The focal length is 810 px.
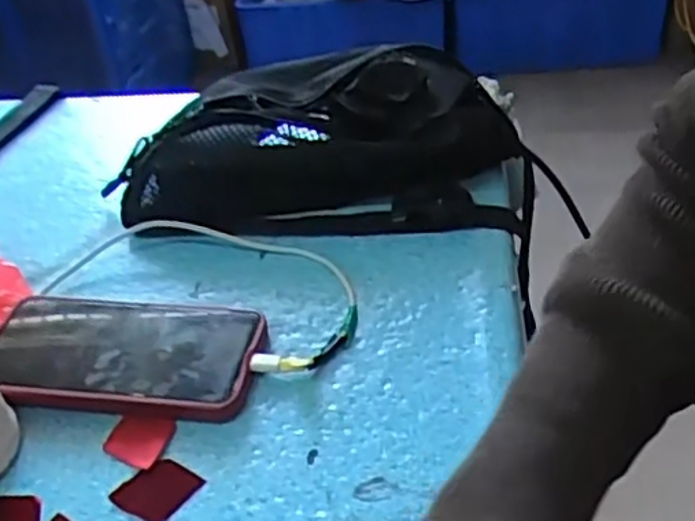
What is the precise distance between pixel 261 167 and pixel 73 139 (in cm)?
21.0

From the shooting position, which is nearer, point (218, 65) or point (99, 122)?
point (99, 122)

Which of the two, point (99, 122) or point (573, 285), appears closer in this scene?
point (573, 285)

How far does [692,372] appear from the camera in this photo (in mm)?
353

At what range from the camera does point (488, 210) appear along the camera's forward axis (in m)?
0.551

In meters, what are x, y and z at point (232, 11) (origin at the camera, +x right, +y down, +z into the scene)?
(-0.301, -0.653, 2.132)

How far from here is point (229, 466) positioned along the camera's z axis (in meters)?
0.419

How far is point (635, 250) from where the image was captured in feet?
1.185

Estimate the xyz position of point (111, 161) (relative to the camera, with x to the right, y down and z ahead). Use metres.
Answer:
(-0.187, -0.079, 0.649)

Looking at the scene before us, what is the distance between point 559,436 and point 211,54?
2140mm

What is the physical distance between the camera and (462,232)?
1.762 ft

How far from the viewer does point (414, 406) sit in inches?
17.17

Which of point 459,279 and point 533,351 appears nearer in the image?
point 533,351

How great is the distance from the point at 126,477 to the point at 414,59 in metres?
0.351

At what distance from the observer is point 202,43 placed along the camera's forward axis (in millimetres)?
2269

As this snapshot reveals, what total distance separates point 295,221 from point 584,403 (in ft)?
0.915

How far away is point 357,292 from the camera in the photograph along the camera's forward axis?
1.656 feet

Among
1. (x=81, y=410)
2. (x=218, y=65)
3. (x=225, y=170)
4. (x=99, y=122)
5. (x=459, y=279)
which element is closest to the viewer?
(x=81, y=410)

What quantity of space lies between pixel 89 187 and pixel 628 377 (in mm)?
434

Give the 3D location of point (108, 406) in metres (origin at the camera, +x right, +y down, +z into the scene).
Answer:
(-0.132, 0.081, 0.452)

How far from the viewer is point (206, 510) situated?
401mm

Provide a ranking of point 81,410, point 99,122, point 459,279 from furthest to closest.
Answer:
1. point 99,122
2. point 459,279
3. point 81,410

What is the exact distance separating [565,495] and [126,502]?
0.714 feet
